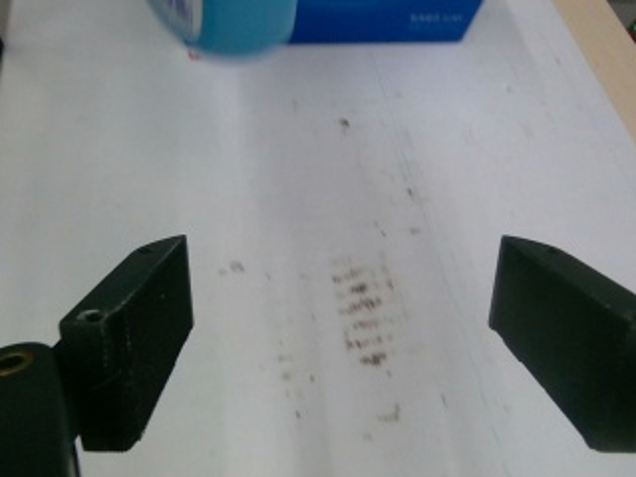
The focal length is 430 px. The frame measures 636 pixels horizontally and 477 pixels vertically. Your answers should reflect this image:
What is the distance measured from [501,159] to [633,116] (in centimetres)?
17.1

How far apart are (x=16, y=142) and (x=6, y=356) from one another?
296 millimetres

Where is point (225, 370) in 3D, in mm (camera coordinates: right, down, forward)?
(-54, 77, 250)

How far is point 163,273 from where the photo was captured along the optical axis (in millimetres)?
84

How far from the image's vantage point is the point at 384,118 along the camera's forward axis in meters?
0.347

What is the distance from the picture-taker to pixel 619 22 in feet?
1.535

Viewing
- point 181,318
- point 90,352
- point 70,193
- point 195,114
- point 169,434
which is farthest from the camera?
point 195,114

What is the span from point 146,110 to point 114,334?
294 millimetres

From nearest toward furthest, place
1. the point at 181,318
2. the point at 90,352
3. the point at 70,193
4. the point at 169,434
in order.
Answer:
the point at 90,352, the point at 181,318, the point at 169,434, the point at 70,193

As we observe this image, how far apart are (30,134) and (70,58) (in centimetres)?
7.6

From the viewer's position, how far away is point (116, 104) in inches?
12.54

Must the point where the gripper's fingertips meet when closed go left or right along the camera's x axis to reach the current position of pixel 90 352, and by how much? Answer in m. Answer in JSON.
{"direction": "left", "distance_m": 0.040}

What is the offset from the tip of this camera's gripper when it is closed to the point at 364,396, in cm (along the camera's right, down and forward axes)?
(2.3, 8.6, 14.2)

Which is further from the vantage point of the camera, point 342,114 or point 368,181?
point 342,114

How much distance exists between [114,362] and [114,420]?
0.42 inches

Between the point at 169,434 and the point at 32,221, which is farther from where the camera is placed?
the point at 32,221

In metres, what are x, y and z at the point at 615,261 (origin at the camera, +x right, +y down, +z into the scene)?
(0.214, 0.016, 0.319)

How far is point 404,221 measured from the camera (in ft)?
1.012

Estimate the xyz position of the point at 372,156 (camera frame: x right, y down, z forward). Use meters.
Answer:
(0.041, -0.063, 0.329)

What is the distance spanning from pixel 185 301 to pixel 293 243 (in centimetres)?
19.7

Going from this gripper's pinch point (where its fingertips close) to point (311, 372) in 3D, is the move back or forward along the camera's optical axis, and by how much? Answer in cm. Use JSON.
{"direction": "forward", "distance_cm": 14.3}

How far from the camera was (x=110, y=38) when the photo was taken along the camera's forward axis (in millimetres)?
345

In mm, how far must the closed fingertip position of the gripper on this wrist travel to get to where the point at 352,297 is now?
170

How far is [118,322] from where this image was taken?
2.64 inches

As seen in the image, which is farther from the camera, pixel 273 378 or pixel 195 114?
pixel 195 114

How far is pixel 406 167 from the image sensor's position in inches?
12.94

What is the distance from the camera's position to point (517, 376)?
27.2 centimetres
